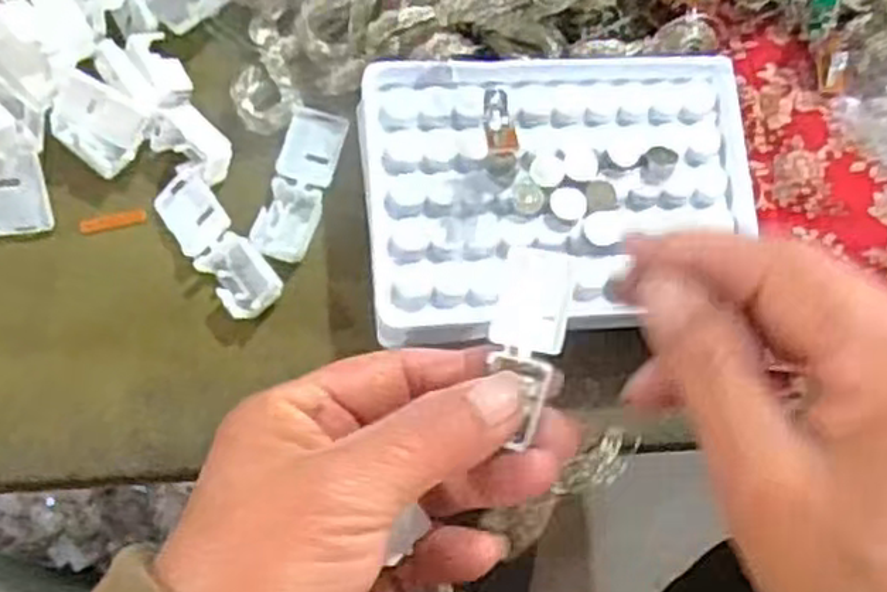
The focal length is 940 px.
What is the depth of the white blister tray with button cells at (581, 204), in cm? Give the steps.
Edges: (364, 202), (755, 202)
Actual span ~ 13.4 cm
Span in pixels = 755 - 364 = 391 px
Depth = focal length * actual span / span in pixels = 940 * 13.4 / 391 = 32.2 cm
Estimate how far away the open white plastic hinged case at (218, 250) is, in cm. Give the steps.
Edges: (170, 181), (264, 312)
Actual span ~ 5.5 cm
Span in pixels = sqrt((264 - 170)**2 + (312 - 181)**2) = 161 px
Depth = focal length * actual span / span in pixels = 940 * 5.5 / 161 = 32.1 cm
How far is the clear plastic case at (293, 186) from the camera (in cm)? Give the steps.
Edges: (326, 113), (272, 259)
Actual span ~ 5.4 cm
Span in pixels = sqrt((326 - 272)**2 + (259 - 113)**2) = 156 px
Depth = focal length * actual span / span in pixels = 940 * 5.4 / 156 = 32.5 cm
